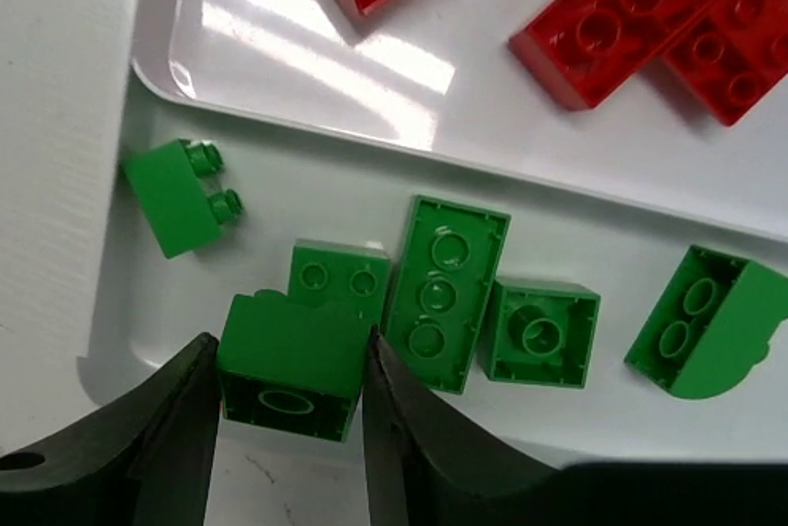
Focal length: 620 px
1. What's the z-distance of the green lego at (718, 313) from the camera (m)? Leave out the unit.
0.188
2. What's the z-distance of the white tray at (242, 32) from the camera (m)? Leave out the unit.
0.203
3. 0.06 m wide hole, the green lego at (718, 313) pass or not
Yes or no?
Yes.
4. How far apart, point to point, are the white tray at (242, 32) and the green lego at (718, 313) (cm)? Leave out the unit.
17.4
